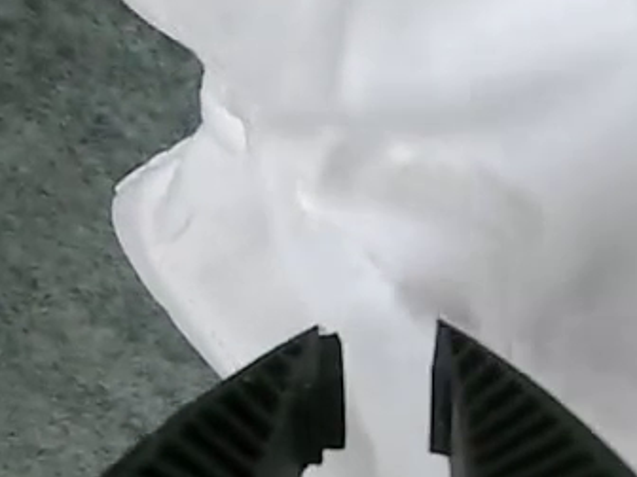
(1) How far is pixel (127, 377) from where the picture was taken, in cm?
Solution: Approximately 19.6 cm.
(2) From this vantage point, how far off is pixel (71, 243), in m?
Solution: Looks like 0.173 m.
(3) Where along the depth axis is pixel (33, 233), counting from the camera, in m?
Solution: Looks like 0.174 m.
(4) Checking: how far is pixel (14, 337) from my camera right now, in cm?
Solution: I'd estimate 19.6 cm.
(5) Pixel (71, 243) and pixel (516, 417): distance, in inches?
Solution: It's about 4.0 in.
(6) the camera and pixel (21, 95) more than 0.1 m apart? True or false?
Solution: true
